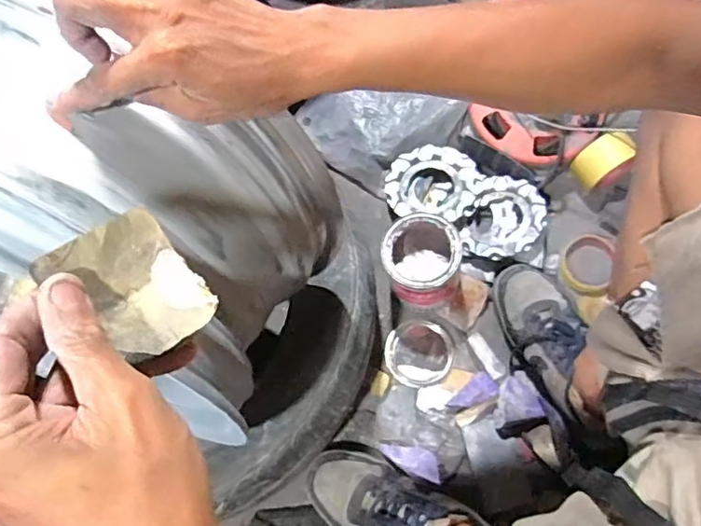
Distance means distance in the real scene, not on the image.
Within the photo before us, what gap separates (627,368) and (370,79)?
36.1cm

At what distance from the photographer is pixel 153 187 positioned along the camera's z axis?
39.8 cm

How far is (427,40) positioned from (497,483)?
0.59 metres

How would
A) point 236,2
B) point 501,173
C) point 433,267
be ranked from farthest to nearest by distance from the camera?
point 501,173 > point 433,267 > point 236,2

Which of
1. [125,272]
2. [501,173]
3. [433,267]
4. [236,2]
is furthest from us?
[501,173]

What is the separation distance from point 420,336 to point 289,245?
1.200 feet

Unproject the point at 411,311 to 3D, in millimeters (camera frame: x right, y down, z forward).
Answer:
(90, 72, 820)

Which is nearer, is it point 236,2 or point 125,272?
point 125,272

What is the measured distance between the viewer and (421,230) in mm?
793

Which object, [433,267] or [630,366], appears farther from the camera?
[433,267]

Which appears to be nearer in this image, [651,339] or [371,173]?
[651,339]

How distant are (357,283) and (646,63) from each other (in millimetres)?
410

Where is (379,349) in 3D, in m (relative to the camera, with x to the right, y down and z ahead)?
(0.043, 0.123, 0.803)

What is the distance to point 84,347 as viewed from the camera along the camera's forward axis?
23.1cm

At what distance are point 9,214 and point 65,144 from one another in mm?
66

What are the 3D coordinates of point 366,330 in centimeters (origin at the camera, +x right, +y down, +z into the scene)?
(2.0, 8.1, 67.3)

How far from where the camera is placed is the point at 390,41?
0.36 meters

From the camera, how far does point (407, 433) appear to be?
759 millimetres

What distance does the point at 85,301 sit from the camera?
247mm

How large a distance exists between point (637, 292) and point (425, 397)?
32.6 cm

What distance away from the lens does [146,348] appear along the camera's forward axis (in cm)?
25.0

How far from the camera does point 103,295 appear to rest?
26.0cm

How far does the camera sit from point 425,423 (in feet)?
2.52
